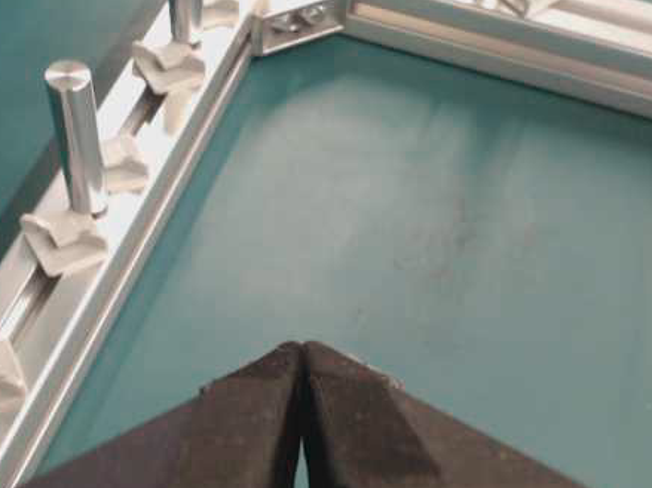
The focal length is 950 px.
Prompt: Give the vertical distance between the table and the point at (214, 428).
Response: 17.5 centimetres.

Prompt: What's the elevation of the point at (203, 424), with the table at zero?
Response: 17.4 centimetres.

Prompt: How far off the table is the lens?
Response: 25.5 centimetres.

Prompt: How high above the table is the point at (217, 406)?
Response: 17.1 centimetres.

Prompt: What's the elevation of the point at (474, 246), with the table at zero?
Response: 0.0 centimetres.

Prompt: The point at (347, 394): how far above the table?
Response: 16.9 centimetres.

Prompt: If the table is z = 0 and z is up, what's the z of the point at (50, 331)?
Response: 2.6 centimetres.

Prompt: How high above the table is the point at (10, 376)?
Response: 3.1 centimetres.

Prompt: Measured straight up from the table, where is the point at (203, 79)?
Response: 2.9 centimetres.

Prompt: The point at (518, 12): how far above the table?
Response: 3.1 centimetres.

